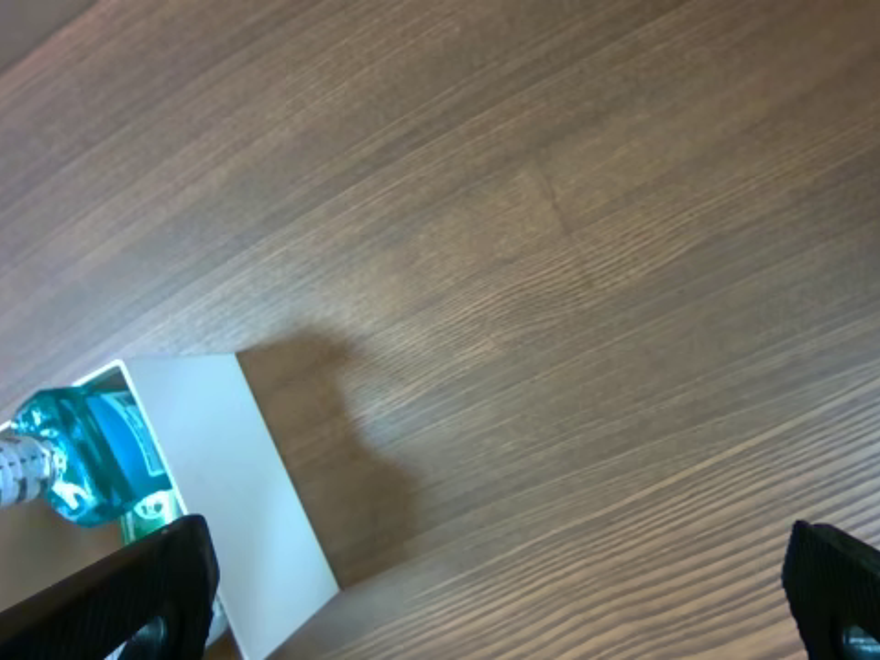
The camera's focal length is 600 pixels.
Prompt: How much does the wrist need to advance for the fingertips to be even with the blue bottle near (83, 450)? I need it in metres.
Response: 0.174 metres

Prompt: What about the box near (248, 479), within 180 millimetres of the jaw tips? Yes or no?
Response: no

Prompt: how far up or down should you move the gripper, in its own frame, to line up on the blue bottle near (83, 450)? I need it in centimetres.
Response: down 11.0 centimetres

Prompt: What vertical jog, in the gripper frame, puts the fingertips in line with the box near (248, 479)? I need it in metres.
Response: down 0.172 metres

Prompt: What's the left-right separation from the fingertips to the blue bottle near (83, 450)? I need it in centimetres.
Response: left 22.1 centimetres

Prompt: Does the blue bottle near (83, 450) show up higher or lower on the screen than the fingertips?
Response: higher

